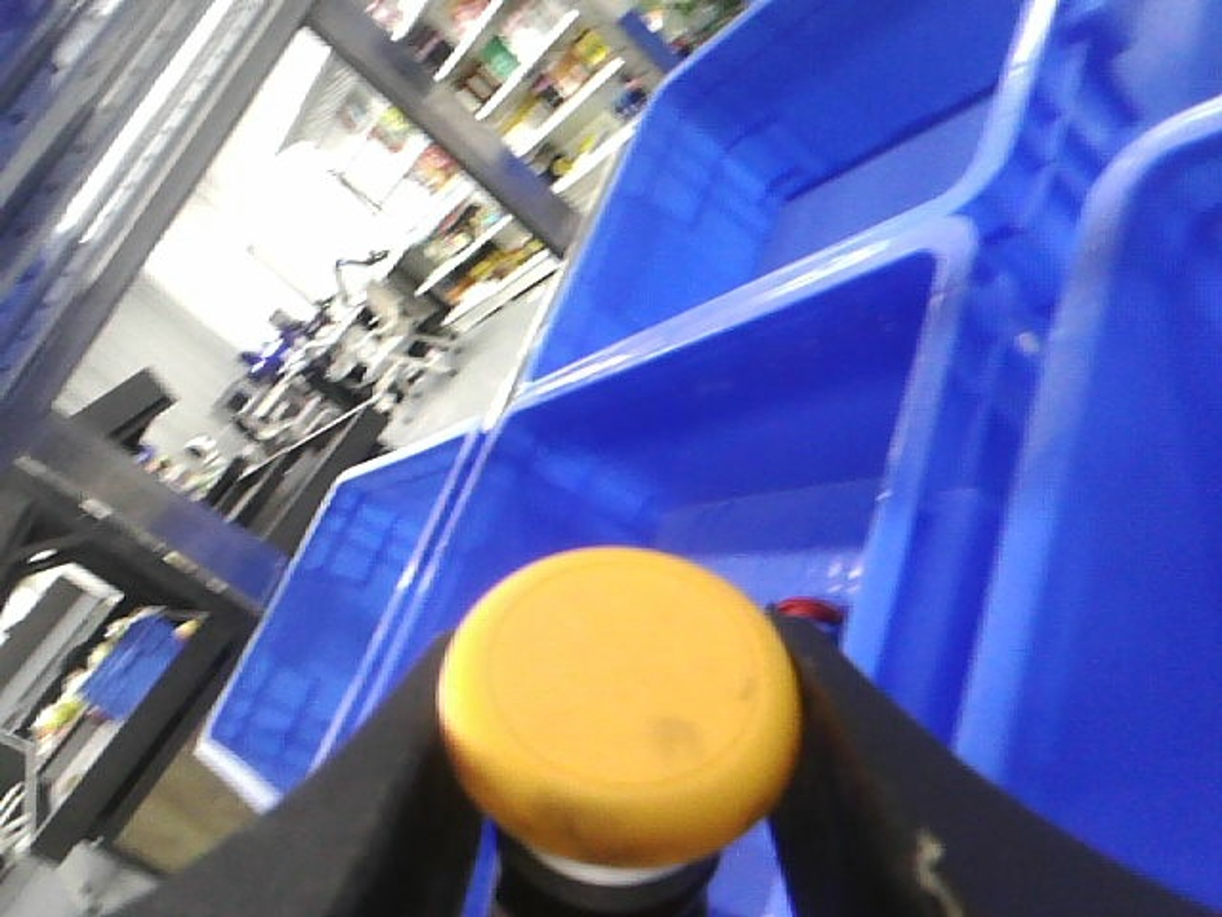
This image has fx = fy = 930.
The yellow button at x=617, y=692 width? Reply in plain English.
For the yellow button at x=617, y=692, the width is 1.4 inches.
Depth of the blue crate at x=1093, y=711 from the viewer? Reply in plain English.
The camera is separated from the blue crate at x=1093, y=711 by 9.8 inches.
